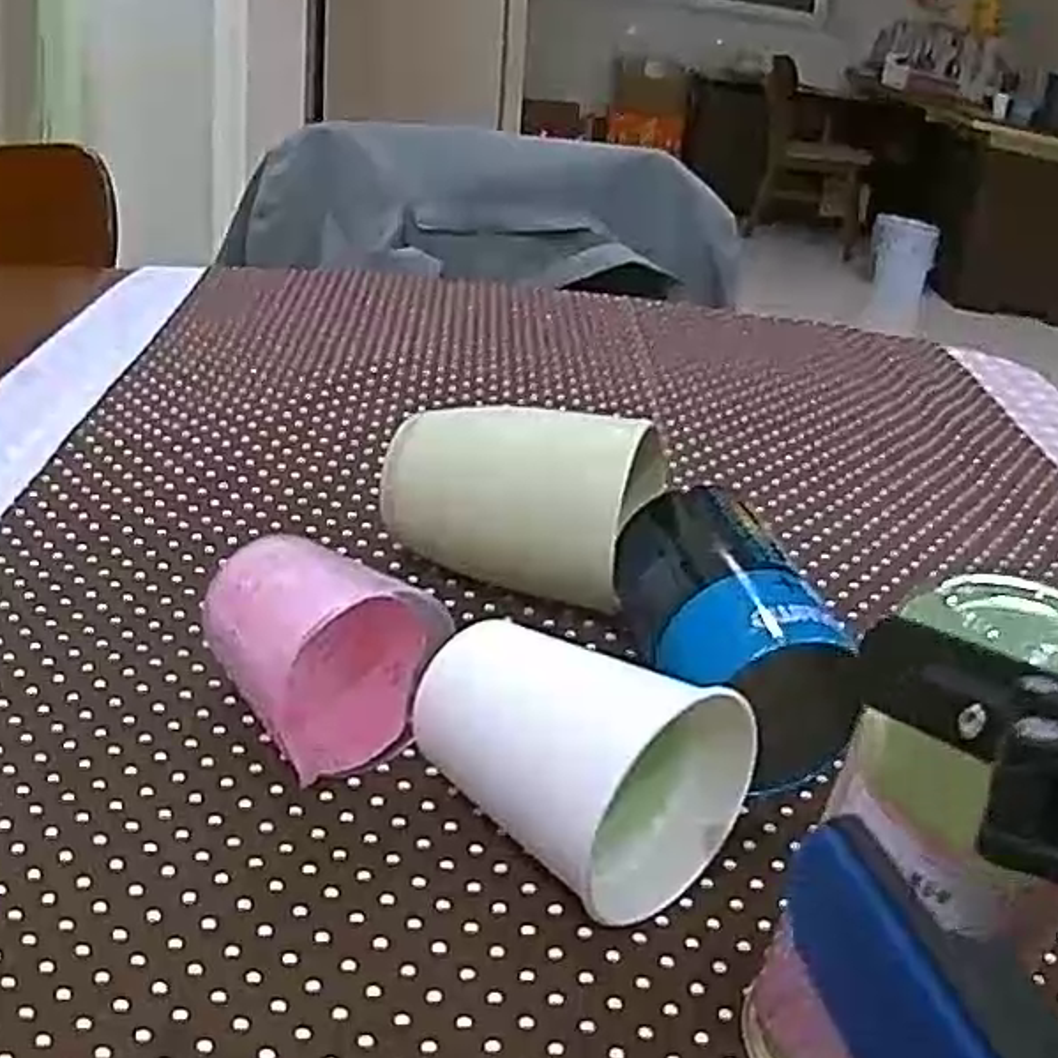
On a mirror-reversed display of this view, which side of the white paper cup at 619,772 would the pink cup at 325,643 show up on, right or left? right
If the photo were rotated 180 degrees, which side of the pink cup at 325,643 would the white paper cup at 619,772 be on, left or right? left
